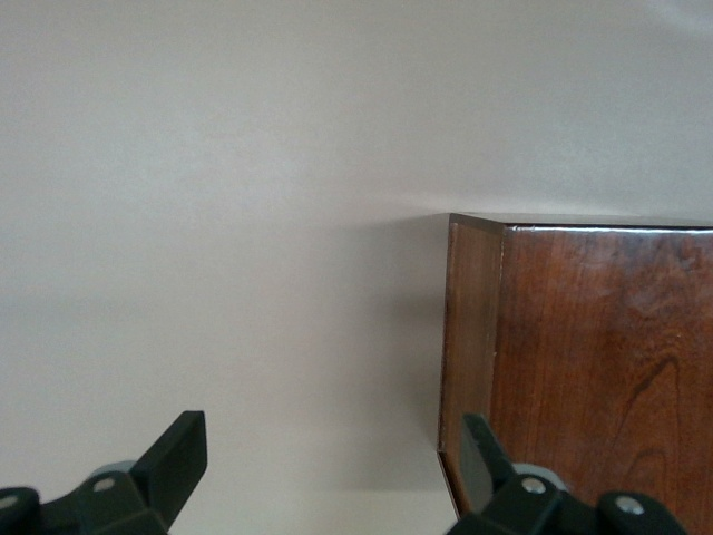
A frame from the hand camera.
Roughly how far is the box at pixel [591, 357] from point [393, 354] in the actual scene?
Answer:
275mm
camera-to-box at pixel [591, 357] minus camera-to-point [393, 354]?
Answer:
-222mm
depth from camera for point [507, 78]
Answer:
541mm
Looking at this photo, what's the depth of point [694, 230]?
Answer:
361mm
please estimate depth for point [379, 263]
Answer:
579mm
